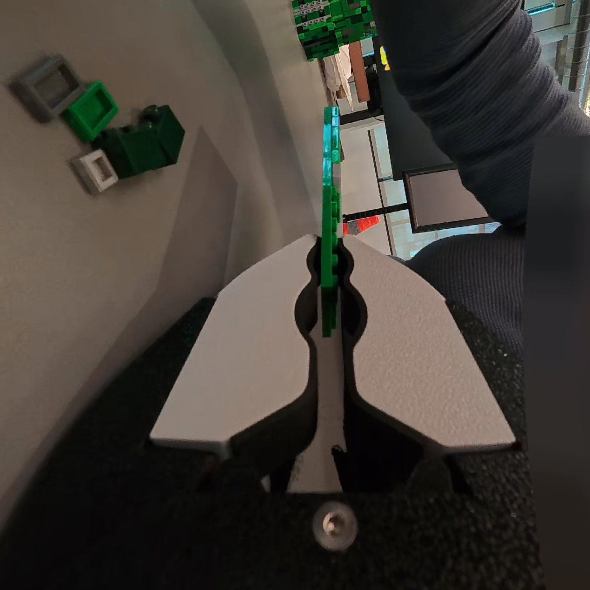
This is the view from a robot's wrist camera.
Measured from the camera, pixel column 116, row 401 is 0.075 m away.
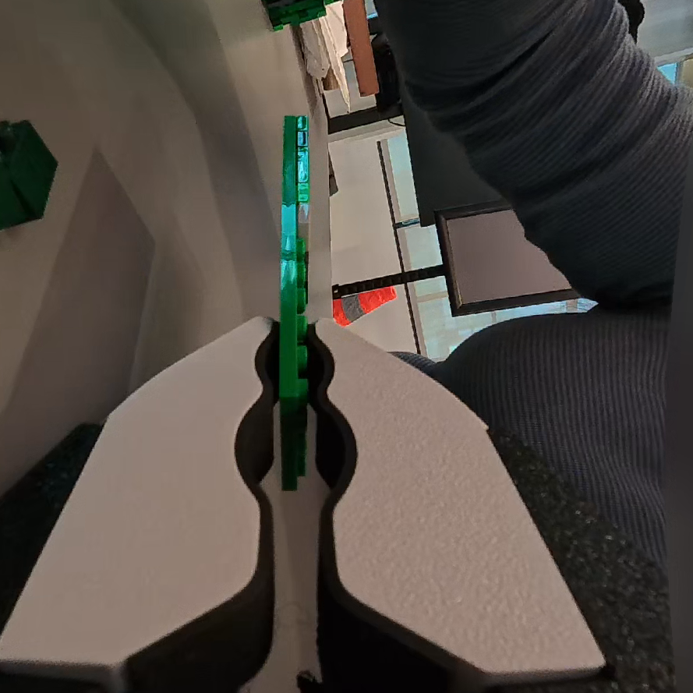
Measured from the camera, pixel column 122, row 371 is 0.143 m away.
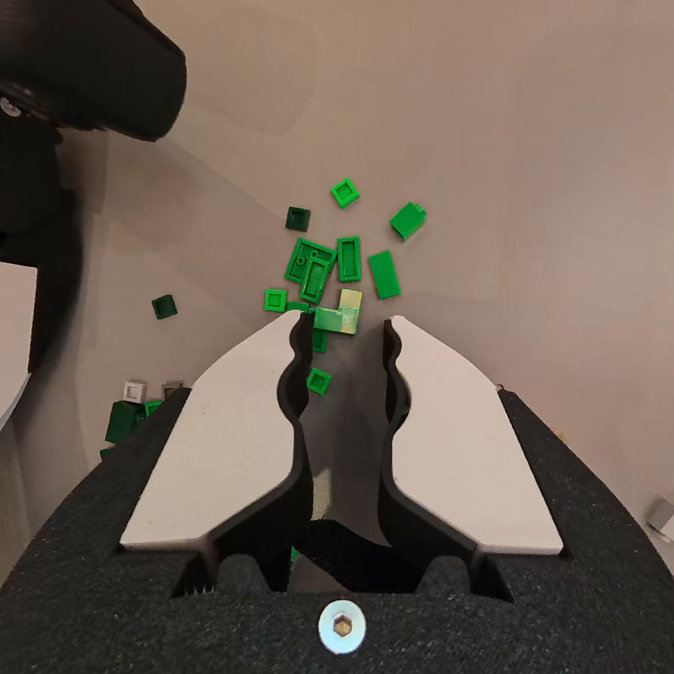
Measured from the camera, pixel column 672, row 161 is 0.129 m away.
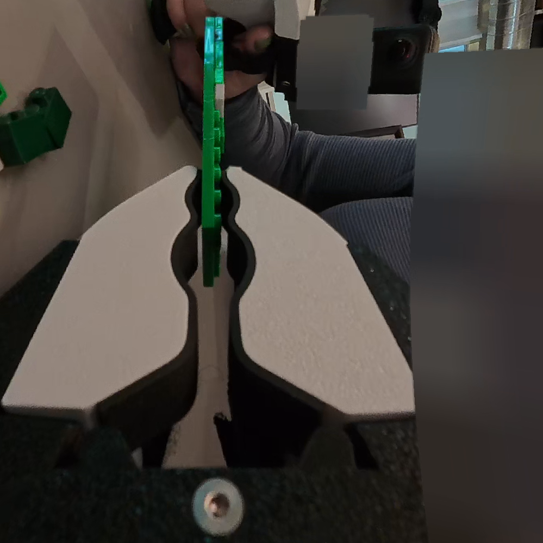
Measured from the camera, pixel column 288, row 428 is 0.076 m away.
